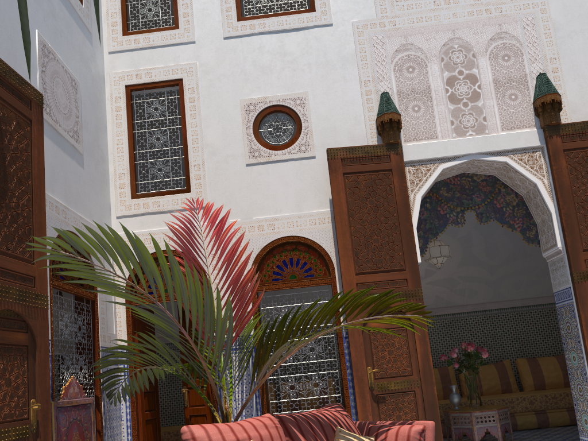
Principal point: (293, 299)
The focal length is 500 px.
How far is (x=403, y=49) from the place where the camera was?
13.2ft

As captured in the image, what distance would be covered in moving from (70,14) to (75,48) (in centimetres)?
23

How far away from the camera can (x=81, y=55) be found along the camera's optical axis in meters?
3.68

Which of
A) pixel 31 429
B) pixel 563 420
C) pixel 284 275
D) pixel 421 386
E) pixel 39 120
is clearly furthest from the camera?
pixel 563 420

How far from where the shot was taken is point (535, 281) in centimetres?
598

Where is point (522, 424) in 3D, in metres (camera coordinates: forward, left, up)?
(5.08, -2.31, -1.26)

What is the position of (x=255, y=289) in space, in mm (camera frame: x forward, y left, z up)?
(2874, 221, 62)

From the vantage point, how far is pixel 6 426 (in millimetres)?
2220

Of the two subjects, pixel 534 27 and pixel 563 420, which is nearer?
pixel 534 27

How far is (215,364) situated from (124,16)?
10.3 ft

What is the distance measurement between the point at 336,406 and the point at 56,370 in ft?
14.6

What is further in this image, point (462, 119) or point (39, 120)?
point (462, 119)

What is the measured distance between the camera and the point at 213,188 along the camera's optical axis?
3923 mm

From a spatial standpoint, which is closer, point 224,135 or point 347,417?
point 347,417

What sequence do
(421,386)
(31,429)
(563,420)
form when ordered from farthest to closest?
1. (563,420)
2. (421,386)
3. (31,429)

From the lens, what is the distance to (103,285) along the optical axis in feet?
8.18

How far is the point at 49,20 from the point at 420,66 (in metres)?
2.68

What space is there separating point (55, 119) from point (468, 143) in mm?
2922

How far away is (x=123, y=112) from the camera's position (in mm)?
4052

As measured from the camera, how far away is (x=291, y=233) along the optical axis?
3832mm

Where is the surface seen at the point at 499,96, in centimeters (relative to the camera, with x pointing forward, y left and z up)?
(391, -160, 159)

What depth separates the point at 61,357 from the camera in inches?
175

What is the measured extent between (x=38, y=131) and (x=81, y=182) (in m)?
0.77
